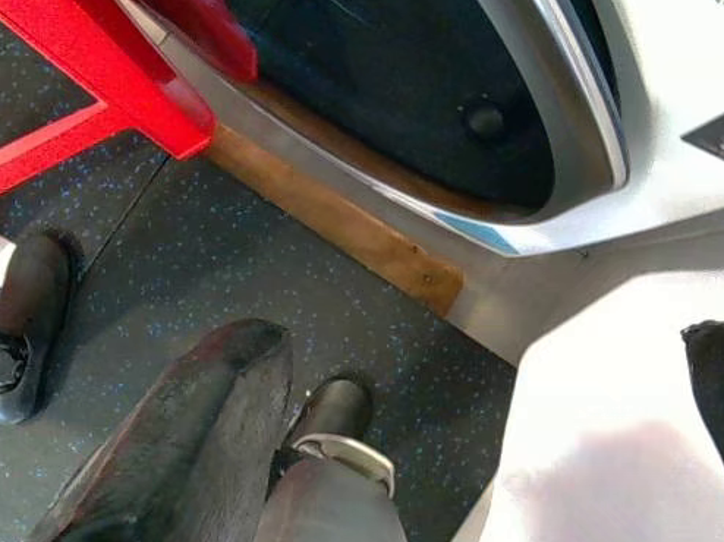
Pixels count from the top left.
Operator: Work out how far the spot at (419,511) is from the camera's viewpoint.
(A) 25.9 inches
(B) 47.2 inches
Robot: (A) 25.9 inches
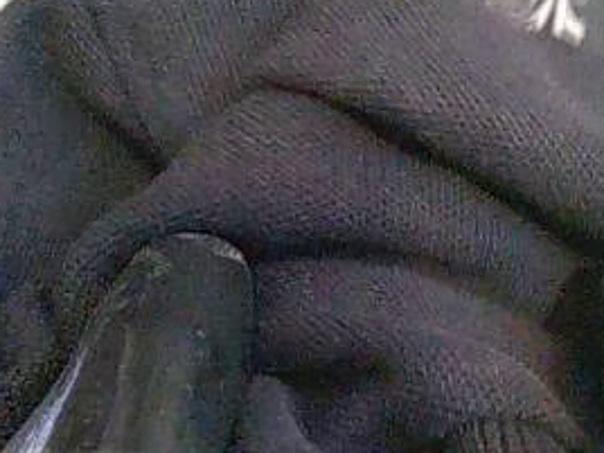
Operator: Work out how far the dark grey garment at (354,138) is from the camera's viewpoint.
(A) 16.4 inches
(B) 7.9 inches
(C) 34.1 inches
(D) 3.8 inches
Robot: (D) 3.8 inches
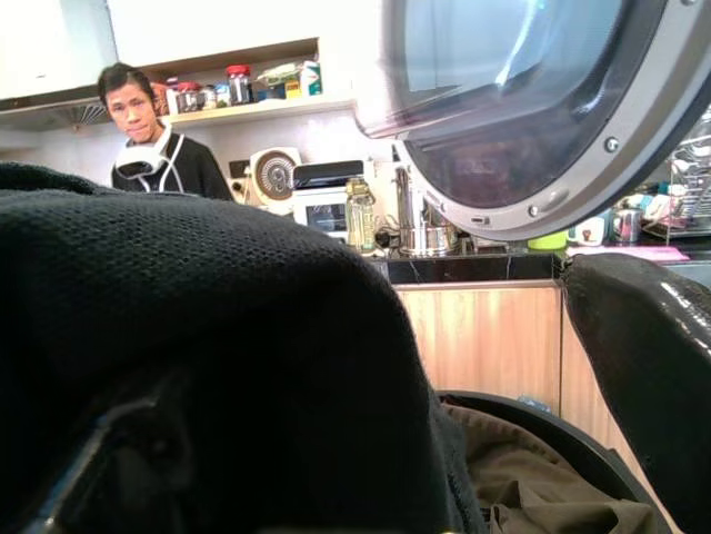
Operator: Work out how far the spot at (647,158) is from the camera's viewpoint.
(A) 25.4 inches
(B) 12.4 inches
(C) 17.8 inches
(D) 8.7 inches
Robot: (B) 12.4 inches
